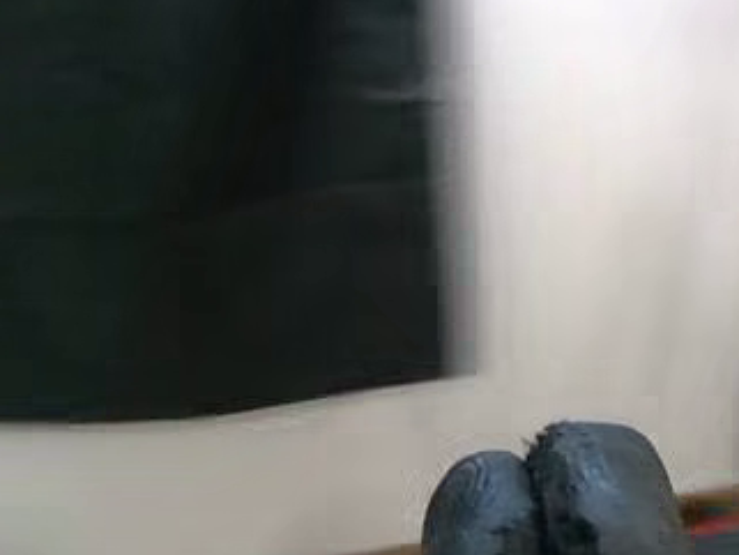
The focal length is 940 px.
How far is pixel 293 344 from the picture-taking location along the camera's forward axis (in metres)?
0.82

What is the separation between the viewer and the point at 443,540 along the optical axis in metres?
0.08

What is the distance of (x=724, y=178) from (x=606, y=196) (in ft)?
0.38

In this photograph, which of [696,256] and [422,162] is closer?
[422,162]

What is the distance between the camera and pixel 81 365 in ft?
2.69

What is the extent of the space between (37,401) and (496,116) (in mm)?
459

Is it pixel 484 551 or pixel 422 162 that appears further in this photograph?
pixel 422 162

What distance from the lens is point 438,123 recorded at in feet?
2.41

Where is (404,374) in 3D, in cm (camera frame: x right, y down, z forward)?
(3.4, 9.1, 86.9)

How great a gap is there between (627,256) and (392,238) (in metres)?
0.25

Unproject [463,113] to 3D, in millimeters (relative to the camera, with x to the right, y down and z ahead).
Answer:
(79, -134, 771)

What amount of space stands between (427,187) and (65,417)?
38.1cm

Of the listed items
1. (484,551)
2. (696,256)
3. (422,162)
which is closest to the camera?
(484,551)

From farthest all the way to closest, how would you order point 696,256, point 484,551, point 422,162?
point 696,256
point 422,162
point 484,551

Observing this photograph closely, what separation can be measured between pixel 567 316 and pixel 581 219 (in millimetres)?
112

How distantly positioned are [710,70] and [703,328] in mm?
297

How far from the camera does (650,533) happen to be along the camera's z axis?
0.243 ft

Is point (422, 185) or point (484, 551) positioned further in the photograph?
point (422, 185)

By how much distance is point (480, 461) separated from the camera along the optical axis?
9.2cm

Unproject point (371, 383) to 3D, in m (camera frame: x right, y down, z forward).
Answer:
(0.004, 0.099, 0.870)

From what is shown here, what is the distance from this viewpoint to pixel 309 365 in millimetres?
840

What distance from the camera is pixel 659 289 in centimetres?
90.7

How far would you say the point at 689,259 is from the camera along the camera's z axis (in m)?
0.89
